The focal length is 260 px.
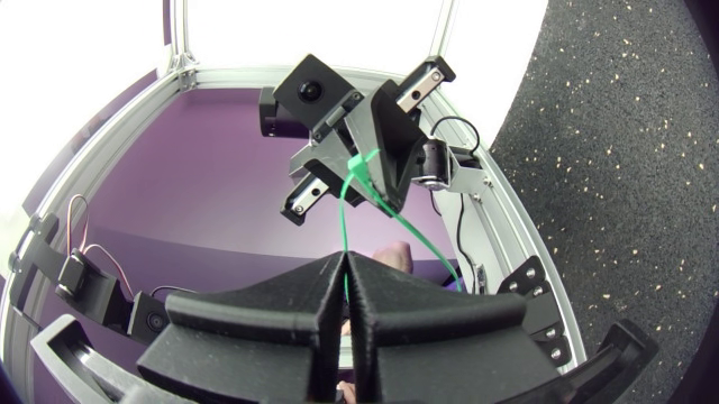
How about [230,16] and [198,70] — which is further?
[198,70]

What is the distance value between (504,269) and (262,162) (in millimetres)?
1937

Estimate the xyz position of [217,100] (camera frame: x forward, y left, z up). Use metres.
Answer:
(2.726, 1.628, 1.102)

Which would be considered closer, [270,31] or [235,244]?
[270,31]

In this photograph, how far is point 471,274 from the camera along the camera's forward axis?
1.511ft

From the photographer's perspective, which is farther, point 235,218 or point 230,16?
point 235,218

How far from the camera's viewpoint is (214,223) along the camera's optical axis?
1452 millimetres

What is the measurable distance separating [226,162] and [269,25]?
155.8cm

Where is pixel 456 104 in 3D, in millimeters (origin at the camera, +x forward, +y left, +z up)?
(565, -264, 208)

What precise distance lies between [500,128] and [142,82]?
0.82 meters

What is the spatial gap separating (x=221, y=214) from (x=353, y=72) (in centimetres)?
130.2

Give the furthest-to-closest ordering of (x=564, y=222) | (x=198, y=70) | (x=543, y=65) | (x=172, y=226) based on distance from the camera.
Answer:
(x=172, y=226)
(x=198, y=70)
(x=543, y=65)
(x=564, y=222)

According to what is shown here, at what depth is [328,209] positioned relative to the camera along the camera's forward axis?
5.640 ft

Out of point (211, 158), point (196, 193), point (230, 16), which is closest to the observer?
point (230, 16)

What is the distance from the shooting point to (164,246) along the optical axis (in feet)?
4.13

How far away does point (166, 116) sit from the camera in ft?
7.46

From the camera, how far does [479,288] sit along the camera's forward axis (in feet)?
1.33

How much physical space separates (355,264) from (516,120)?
401mm

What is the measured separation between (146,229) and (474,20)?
6.316 feet

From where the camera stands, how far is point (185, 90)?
0.61m

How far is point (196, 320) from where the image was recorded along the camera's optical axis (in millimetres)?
34

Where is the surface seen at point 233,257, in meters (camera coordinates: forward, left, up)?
(1.352, 0.679, -0.400)

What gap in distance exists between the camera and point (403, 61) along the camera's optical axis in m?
0.67
